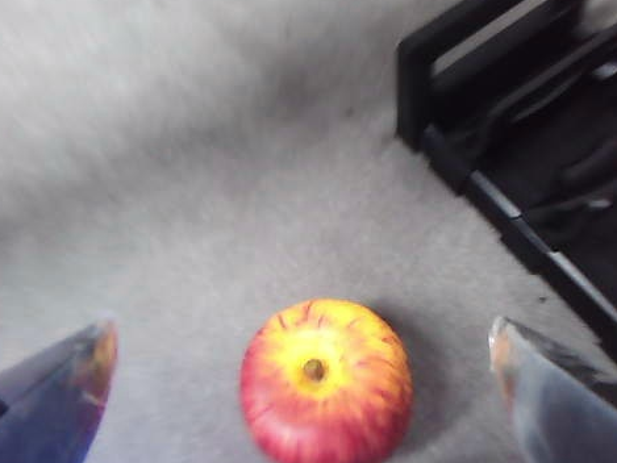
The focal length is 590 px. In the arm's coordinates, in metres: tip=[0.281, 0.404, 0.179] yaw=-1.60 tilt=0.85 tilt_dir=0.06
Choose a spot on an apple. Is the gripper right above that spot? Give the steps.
Apple: at (324, 384)
Spot straight below the gripper: (329, 406)
Gap right in the picture ~ -0.002 m
Gap up in the picture ~ 0.009 m
Picture right, in the arm's axes = (cos(yaw), sin(yaw)) = (cos(-1.60), sin(-1.60)) = (-0.029, -1.000)
Picture up, in the arm's axes = (-sin(yaw), cos(yaw)) = (1.000, -0.029)
Move = gap right * picture right + gap up * picture up = -0.002 * (-0.029, -1.000) + 0.009 * (1.000, -0.029) = (0.009, 0.002) m
New position = tip + move = (0.281, 0.404) + (0.009, 0.002) = (0.290, 0.406) m
Distance to move = sqrt(0.009**2 + 0.002**2) = 0.009 m
Lined up (within 0.02 m)? 0.009 < 0.02, so yes
